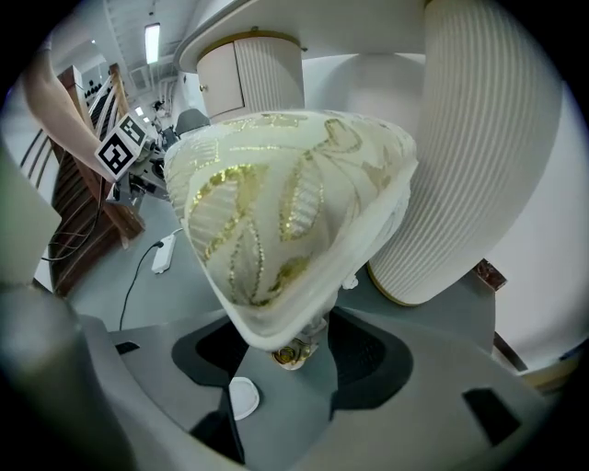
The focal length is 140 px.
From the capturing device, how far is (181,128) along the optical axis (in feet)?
4.147

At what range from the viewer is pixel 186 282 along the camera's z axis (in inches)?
16.66
